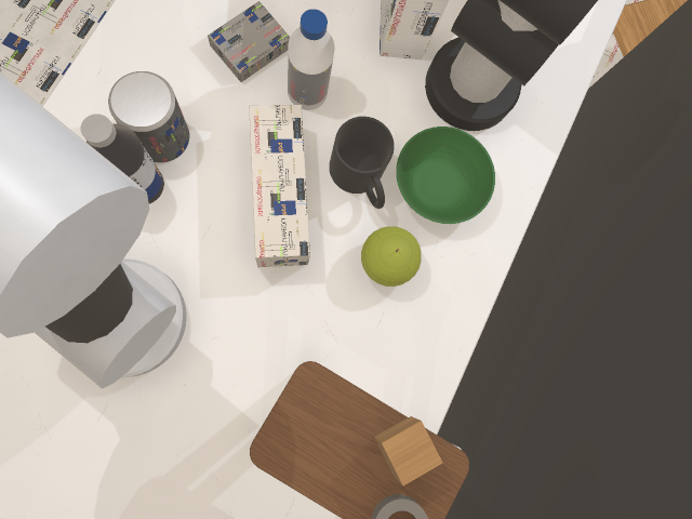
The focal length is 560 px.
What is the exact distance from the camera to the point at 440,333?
2.422 feet

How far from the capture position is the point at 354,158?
0.764 meters

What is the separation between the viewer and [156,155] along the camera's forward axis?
2.316 ft

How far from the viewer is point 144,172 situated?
2.108 feet

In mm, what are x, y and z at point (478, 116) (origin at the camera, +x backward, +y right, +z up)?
(-762, 180, 195)

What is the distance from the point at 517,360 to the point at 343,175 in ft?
1.427

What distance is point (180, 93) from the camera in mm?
757

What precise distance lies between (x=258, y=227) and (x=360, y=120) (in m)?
0.183

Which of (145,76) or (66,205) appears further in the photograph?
(145,76)

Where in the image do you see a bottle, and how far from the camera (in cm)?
(309,61), 65.4 cm

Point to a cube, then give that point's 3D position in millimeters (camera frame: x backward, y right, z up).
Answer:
(408, 450), at (-506, 56, -172)

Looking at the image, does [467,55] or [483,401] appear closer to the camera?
[467,55]

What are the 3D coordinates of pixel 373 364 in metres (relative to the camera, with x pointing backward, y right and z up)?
(-0.721, 0.035, -0.136)

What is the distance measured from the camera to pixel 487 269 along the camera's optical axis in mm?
761

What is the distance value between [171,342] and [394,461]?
1.015ft

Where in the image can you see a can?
[150,114]

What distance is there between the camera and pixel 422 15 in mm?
704

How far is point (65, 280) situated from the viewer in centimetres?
31.5

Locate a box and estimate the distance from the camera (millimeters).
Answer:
(249, 41), 753 millimeters

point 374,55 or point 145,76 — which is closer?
point 145,76

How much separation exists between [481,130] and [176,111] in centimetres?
41.3
